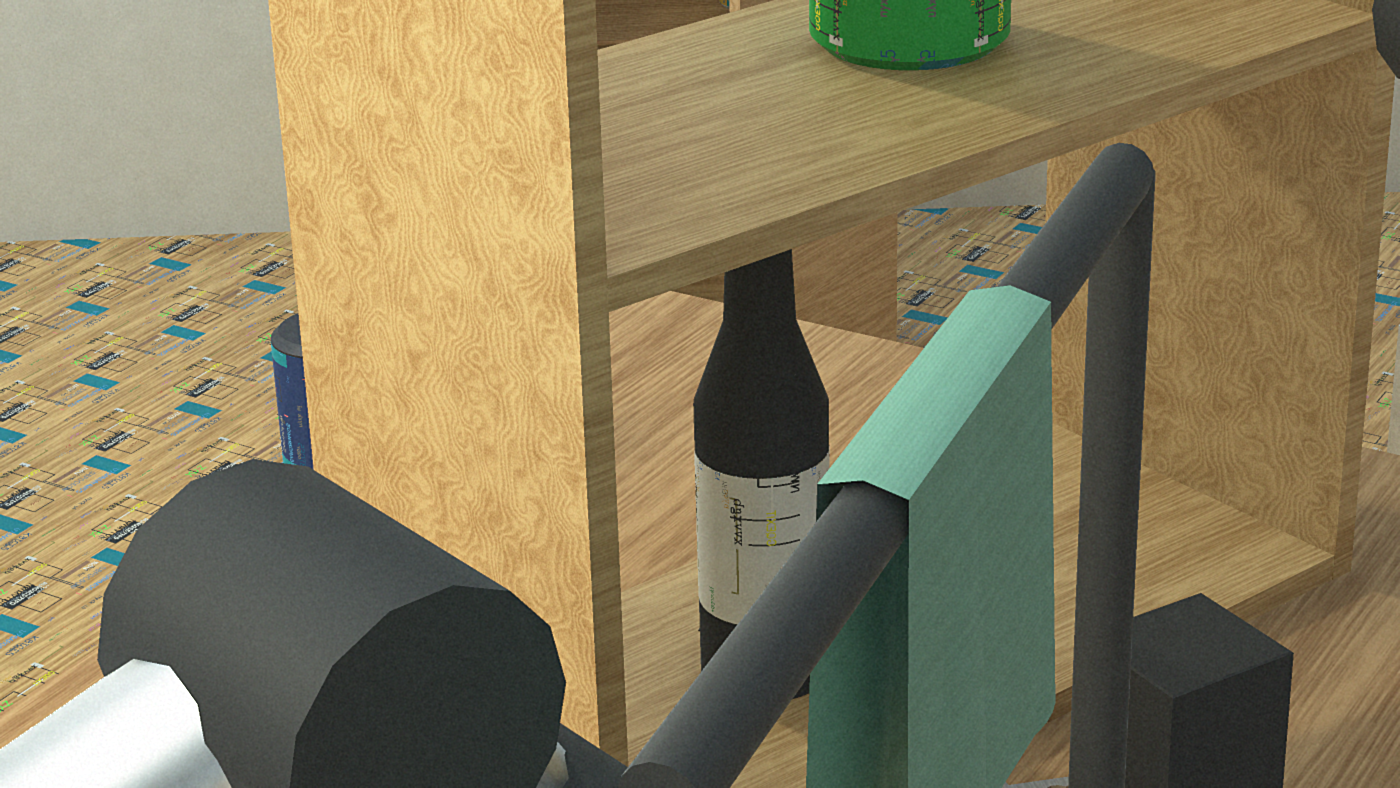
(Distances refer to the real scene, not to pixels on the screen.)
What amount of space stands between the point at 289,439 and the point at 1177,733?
47.5 cm

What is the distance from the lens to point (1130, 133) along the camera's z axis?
140.0 centimetres

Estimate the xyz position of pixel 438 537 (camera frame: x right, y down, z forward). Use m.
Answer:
(-0.107, 0.059, 1.145)

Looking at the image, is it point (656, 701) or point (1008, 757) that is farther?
point (656, 701)

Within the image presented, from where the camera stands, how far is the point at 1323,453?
136.1 cm

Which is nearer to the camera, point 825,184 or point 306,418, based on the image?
point 825,184

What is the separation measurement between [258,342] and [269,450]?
0.31m

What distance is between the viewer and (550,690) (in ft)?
2.85

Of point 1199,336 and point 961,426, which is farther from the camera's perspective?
point 1199,336

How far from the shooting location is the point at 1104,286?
95.5 centimetres

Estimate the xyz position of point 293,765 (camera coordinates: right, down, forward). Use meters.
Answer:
(-0.118, 0.108, 0.810)

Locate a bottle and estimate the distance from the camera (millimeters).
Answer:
(755,447), 1211 millimeters

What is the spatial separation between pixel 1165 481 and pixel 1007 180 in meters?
2.49

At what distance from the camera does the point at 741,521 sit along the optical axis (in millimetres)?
1229

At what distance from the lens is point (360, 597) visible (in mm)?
824

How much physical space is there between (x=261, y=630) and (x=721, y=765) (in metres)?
0.25

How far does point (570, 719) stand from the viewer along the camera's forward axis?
1103 mm

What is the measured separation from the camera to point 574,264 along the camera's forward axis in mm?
1001
